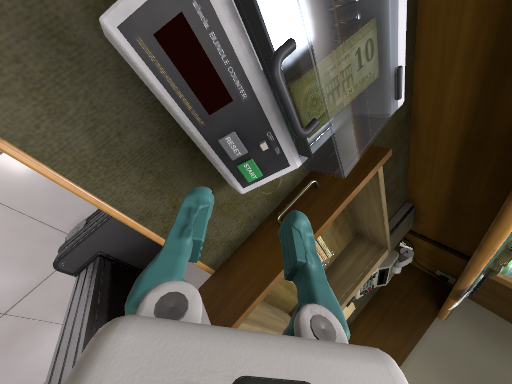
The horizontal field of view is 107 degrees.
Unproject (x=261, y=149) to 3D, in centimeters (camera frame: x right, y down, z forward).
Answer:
(0.8, -6.0, 26.6)

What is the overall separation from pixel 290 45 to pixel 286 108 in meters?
0.04

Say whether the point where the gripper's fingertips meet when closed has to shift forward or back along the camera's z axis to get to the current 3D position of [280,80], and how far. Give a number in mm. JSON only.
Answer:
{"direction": "forward", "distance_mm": 23}

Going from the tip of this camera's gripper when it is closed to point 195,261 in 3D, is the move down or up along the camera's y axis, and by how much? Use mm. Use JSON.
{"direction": "down", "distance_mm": 18}

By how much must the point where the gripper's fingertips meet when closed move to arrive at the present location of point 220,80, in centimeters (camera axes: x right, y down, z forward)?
(-3.4, -13.6, 8.3)

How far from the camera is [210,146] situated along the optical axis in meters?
0.26

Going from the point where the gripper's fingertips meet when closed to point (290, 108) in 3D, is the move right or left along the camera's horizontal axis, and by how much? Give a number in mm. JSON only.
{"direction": "right", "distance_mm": 34}

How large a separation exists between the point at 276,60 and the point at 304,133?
0.214ft

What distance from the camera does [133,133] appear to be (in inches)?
10.01

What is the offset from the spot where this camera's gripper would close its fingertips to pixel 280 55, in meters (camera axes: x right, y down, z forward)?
(0.023, -0.115, 0.017)

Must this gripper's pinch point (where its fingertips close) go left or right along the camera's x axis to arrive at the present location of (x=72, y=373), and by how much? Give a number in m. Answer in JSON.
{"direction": "left", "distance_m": 0.025}

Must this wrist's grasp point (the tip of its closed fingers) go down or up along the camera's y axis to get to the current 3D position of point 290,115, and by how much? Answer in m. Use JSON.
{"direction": "up", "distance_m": 0.081}

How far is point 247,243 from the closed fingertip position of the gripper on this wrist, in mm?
326

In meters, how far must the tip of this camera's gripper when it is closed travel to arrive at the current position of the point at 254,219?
0.32

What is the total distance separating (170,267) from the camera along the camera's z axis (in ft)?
0.22

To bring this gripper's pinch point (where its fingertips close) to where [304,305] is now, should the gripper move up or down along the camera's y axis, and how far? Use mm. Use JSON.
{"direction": "down", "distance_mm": 28}

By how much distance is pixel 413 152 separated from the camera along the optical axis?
723mm

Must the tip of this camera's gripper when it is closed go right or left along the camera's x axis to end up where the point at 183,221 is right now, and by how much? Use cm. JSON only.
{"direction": "left", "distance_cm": 3.0}

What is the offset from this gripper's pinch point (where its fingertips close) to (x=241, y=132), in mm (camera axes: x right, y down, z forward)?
(-14, -92, 124)
